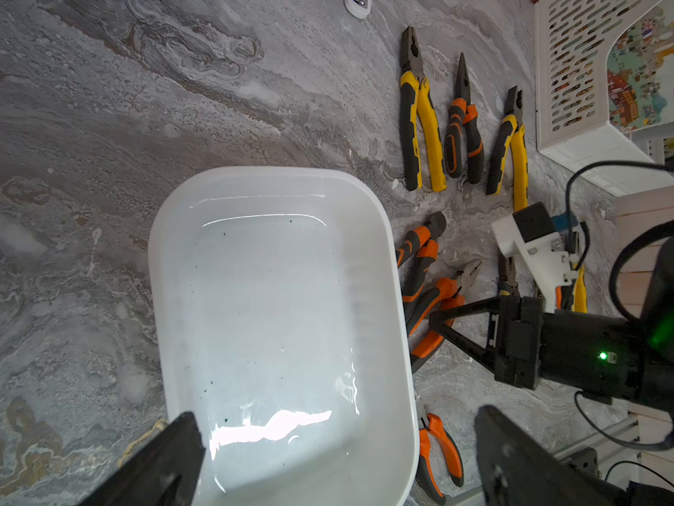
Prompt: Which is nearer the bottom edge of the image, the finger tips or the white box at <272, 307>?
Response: The finger tips are closer to the bottom edge than the white box at <272, 307>.

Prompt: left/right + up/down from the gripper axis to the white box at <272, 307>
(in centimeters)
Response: Go 5.4 centimeters to the left and 5.1 centimeters down.

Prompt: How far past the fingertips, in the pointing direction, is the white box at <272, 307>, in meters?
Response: About 0.129 meters, forward only.

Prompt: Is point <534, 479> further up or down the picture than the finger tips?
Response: Point <534, 479> is further down in the picture.

